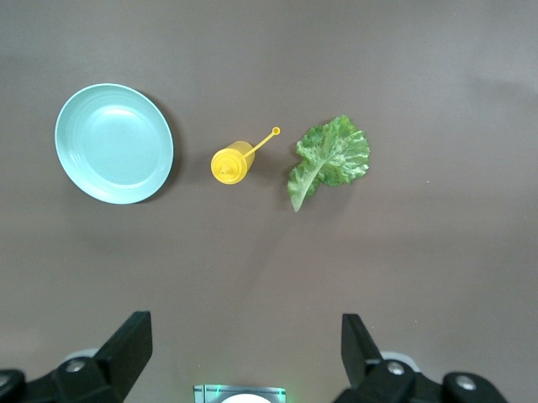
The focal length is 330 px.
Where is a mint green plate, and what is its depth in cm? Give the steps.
Location: (114, 146)
Edge pixels: (113, 84), (113, 202)
Size in the image = 202 - 84 = 118 px
Real size ≈ 19.7 cm
Distance from the camera = focal length * real size / size in the image = 330 * 19.7 / 118 = 55.1 cm
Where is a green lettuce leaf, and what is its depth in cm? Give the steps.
Location: (333, 149)
Edge pixels: (290, 177), (364, 137)
Size in the image = sqrt((364 - 290)^2 + (177 - 137)^2) = 84 px
Real size ≈ 14.0 cm
Distance from the camera = focal length * real size / size in the image = 330 * 14.0 / 84 = 55.0 cm
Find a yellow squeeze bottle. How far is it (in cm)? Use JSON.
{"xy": [232, 161], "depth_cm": 41.4}
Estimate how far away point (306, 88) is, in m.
0.53
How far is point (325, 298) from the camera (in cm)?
63.1
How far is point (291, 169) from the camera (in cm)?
56.8
